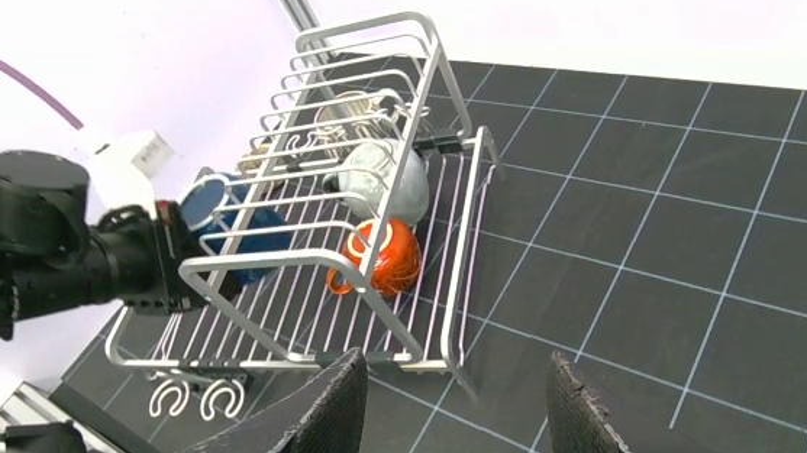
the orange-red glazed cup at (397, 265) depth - 591 mm
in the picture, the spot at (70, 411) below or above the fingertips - below
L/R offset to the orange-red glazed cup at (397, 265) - 69 mm left
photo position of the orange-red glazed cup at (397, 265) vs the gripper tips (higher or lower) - higher
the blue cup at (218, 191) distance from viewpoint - 518 mm
